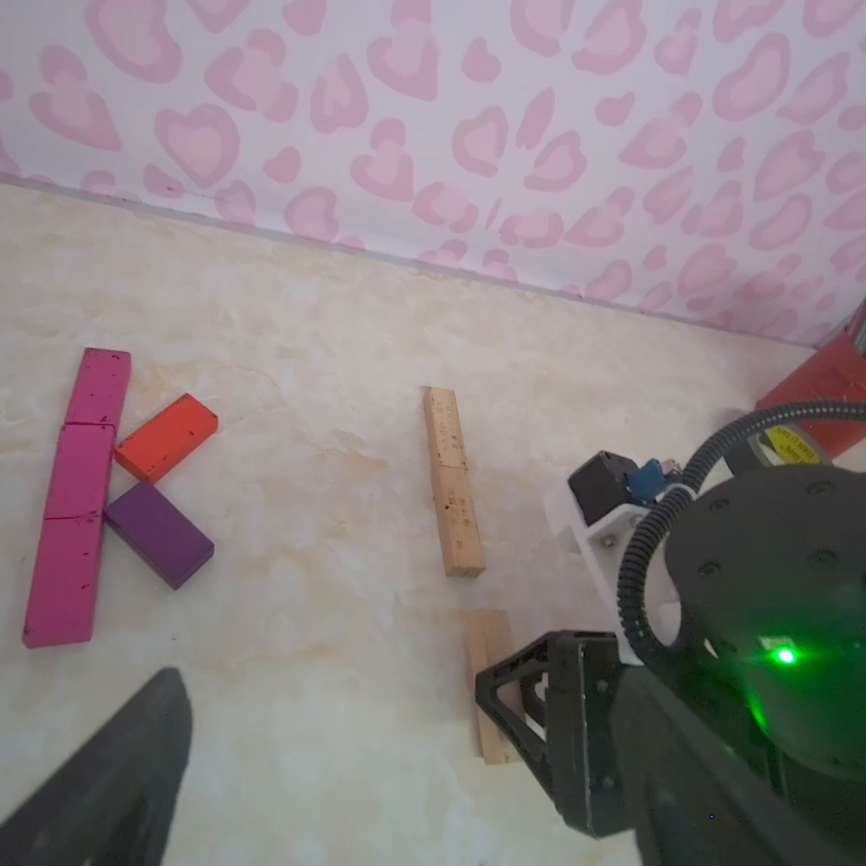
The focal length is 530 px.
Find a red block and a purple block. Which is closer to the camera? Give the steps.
Red block: pixel (166, 434), depth ≈ 34.2 cm
Purple block: pixel (158, 532), depth ≈ 30.4 cm
Comparison: 30.4 < 34.2
Answer: purple block
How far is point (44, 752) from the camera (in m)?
0.242
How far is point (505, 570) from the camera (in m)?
0.374
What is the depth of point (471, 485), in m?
0.411
